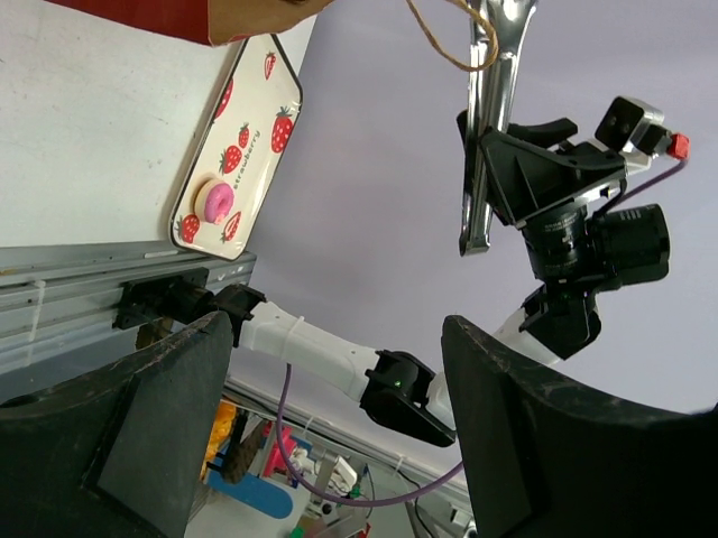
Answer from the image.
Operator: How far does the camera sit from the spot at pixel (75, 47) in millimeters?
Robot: 387 mm
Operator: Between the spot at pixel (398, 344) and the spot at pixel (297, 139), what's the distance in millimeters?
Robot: 470 mm
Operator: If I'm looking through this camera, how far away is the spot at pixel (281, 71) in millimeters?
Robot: 745 mm
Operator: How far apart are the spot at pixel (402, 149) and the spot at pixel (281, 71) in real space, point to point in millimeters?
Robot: 268 mm
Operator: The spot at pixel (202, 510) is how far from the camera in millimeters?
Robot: 2740 mm
